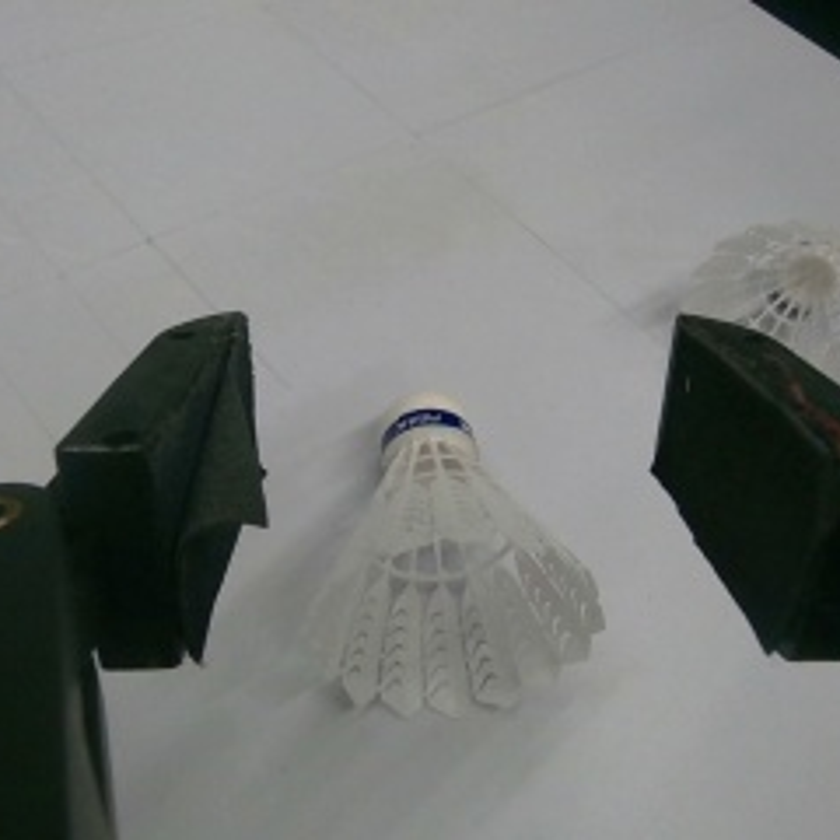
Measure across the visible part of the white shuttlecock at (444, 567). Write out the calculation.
Real size ~ 5.8 cm
Opposite edges: (326, 664), (519, 508)
Apparent size = sqrt((519 - 326)**2 + (664 - 508)**2) = 248 px
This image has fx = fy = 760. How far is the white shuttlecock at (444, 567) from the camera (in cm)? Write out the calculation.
Depth = focal length * real size / apparent size = 760 * 5.8 / 248 = 17.8 cm
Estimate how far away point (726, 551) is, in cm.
9.6
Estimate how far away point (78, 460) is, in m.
0.07
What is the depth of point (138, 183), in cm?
25.8
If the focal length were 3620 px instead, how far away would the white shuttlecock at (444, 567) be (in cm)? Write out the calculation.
Depth = focal length * real size / apparent size = 3620 * 5.8 / 248 = 84.7 cm
